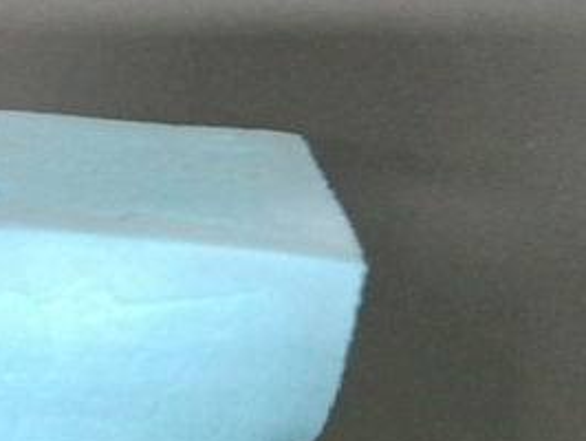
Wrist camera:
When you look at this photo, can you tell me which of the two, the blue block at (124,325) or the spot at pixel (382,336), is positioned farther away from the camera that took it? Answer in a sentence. From the camera's viewpoint, the farther of the blue block at (124,325) and the spot at pixel (382,336) is the spot at pixel (382,336).
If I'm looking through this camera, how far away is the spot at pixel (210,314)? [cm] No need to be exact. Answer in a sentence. In camera coordinates, the spot at pixel (210,314) has a depth of 11 cm.
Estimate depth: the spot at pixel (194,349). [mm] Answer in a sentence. The depth of the spot at pixel (194,349) is 110 mm.
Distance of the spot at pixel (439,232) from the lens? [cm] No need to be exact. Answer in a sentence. The z-distance from the camera to the spot at pixel (439,232) is 18 cm.
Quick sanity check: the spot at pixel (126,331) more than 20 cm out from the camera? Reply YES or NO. NO.
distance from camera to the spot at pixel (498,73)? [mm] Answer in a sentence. In camera coordinates, the spot at pixel (498,73) has a depth of 166 mm.
